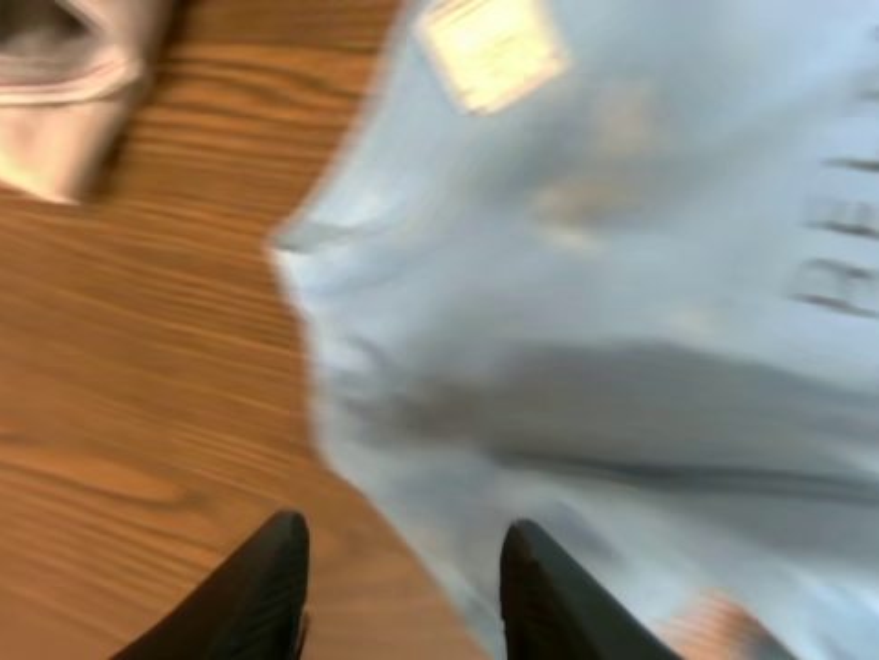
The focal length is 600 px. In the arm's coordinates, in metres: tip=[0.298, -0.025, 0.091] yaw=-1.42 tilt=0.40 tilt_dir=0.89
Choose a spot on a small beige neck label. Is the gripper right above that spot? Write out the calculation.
Small beige neck label: at (489, 37)
Where the gripper would land: (490, 394)
Error right in the picture ≈ -0.002 m
Error up in the picture ≈ 0.102 m
Picture right, in the arm's axes = (cos(yaw), sin(yaw)) = (cos(-1.42), sin(-1.42)) = (0.150, -0.989)
Picture up, in the arm's axes = (-sin(yaw), cos(yaw)) = (0.989, 0.150)
Move = error right × picture right + error up × picture up = -0.002 × (0.150, -0.989) + 0.102 × (0.989, 0.150) = (0.101, 0.017) m
Target = tip + move = (0.298, -0.025) + (0.101, 0.017) = (0.399, -0.008) m
Length of the move = √(0.101² + 0.017²) = 0.102 m
Lined up (within 0.02 m)? 0.102 ≥ 0.02, so no
